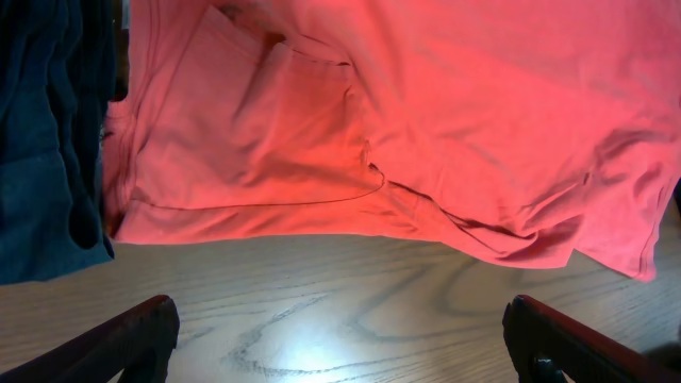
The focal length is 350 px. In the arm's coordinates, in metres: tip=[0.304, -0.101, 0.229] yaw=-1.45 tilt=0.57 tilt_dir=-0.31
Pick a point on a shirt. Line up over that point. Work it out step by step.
Shirt: at (404, 117)
Going straight down, the gripper lands at: (275, 241)
Error right in the picture ≈ 0.130 m
Error up in the picture ≈ 0.127 m
Picture right, in the arm's axes = (cos(yaw), sin(yaw)) = (cos(-1.45), sin(-1.45)) = (0.121, -0.993)
Picture up, in the arm's axes = (-sin(yaw), cos(yaw)) = (0.993, 0.121)
Move = error right × picture right + error up × picture up = 0.130 × (0.121, -0.993) + 0.127 × (0.993, 0.121) = (0.142, -0.114) m
New position = tip + move = (0.304, -0.101) + (0.142, -0.114) = (0.446, -0.215) m
Distance to move = √(0.142² + (-0.114)²) = 0.182 m
Lined up already (within 0.02 m)? 0.182 ≥ 0.02, so no
